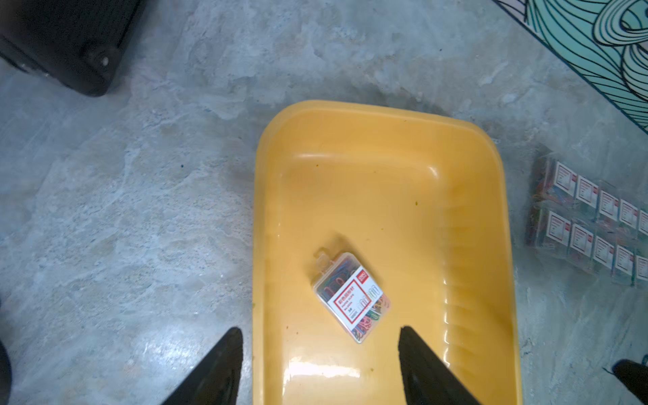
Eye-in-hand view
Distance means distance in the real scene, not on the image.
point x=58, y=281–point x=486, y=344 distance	39.8 centimetres.
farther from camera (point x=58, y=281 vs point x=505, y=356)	Point x=505, y=356.
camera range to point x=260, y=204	15.9 centimetres.
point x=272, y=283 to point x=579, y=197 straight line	45.9 centimetres.
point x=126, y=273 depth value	19.2 centimetres.
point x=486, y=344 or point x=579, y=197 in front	Point x=486, y=344.
